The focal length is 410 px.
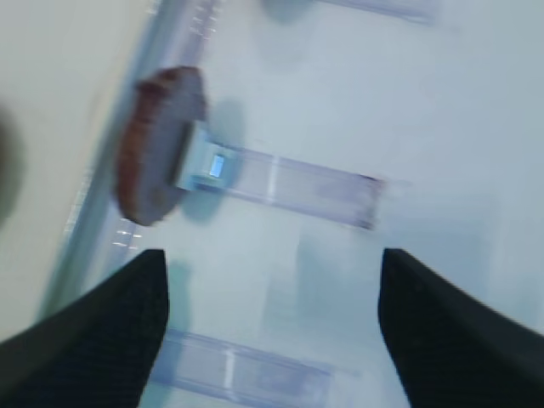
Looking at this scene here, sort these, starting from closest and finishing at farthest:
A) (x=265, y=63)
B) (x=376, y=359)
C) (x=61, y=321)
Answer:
1. (x=61, y=321)
2. (x=376, y=359)
3. (x=265, y=63)

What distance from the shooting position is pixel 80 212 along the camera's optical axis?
11.15 inches

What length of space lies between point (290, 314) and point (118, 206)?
0.129 m

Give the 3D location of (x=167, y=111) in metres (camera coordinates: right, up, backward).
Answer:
(-0.051, 0.038, -0.199)

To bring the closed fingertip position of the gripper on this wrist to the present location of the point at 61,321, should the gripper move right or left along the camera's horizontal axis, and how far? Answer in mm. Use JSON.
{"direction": "left", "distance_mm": 40}

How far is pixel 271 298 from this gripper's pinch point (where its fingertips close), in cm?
15.3

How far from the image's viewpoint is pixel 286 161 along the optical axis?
0.275 m

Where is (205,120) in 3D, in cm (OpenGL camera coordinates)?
(-4.2, 4.3, -25.2)

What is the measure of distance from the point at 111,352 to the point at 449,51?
10.59 inches

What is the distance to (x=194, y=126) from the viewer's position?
0.236 m

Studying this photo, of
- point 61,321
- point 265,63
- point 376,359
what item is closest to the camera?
point 61,321

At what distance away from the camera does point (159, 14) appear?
29.3cm

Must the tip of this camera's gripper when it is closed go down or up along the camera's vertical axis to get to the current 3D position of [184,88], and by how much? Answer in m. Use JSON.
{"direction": "up", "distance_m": 0.077}

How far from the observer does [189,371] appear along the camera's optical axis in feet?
0.876

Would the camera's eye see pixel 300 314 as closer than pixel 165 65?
Yes

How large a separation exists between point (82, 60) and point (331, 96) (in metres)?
0.177

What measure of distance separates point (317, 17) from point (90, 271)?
0.758 ft

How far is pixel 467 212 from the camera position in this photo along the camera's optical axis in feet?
0.863

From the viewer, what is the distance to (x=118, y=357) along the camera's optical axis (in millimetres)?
88

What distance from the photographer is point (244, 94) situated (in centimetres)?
28.3

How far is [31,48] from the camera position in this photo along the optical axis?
300 millimetres

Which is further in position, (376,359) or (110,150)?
(110,150)

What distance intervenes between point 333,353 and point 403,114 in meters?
0.160

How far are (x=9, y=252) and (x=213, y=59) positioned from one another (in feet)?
0.627

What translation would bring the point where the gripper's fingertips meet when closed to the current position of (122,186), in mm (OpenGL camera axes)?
(-70, 27, -71)

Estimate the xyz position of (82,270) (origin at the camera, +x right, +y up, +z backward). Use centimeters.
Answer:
(-13.0, -5.4, -28.2)

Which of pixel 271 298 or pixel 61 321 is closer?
pixel 61 321
